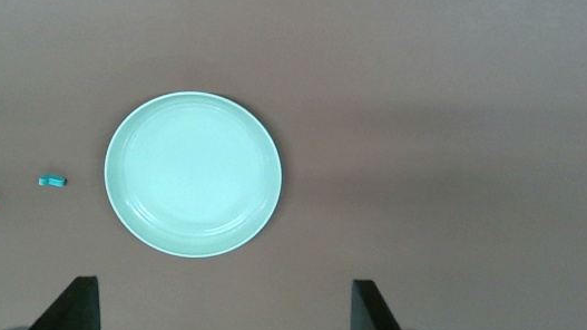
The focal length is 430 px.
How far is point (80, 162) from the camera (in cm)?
50.4
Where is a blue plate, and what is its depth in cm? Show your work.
Position in the image: (194, 172)
Edges: (105, 174), (281, 174)
Span in pixels = 281 - 105 = 176 px
Actual span ≈ 19.7 cm
Distance = focal length · actual span / span in pixels = 430 · 19.7 / 176 = 48.1 cm
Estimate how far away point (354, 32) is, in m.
0.470
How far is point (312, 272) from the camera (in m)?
0.542
